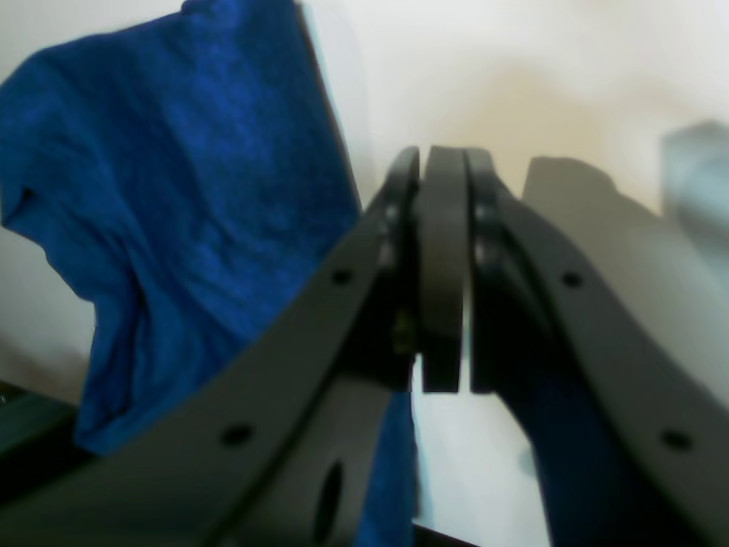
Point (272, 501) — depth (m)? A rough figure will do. 0.06
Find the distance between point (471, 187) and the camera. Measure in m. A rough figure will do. 0.10
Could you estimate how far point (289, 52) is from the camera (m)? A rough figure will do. 0.19
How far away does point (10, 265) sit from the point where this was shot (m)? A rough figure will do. 0.44
